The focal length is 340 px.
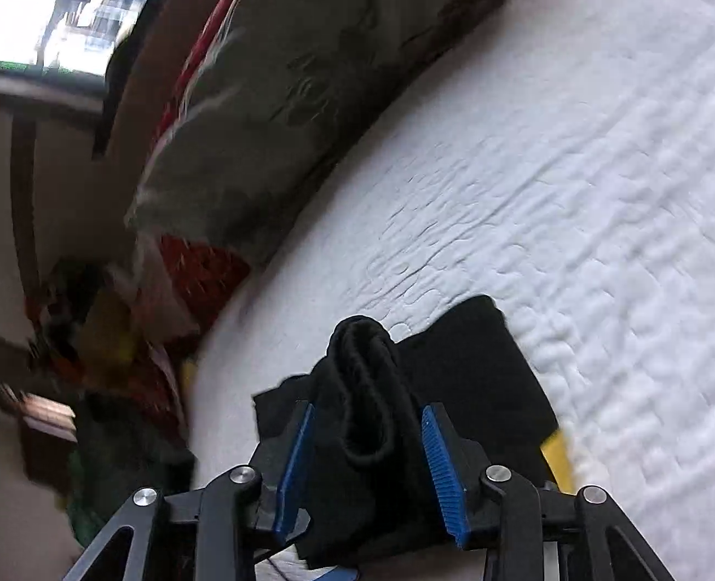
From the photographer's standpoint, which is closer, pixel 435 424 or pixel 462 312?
pixel 435 424

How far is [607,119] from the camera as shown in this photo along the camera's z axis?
6.33 inches

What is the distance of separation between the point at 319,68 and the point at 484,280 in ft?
0.95

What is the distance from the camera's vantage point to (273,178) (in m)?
0.43

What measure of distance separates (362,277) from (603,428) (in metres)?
0.25

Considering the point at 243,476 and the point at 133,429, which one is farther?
the point at 133,429

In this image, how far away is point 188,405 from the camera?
769 millimetres

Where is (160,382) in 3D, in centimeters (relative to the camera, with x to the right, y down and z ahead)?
(-61.0, 27.0, 88.0)

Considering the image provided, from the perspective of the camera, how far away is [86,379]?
0.84 meters

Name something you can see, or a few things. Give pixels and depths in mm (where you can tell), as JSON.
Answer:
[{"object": "mattress", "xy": [601, 219], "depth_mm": 156}, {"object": "pants", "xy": [372, 412]}]

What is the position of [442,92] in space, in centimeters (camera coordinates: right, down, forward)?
(9.1, -22.0, 31.7)

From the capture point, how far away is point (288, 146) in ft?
1.28

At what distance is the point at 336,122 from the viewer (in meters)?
0.38

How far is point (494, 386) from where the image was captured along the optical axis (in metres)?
0.18

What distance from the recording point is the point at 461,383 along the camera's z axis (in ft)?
0.63

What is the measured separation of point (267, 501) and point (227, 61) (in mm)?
409

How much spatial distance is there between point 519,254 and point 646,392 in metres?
0.12

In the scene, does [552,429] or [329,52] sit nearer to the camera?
[552,429]
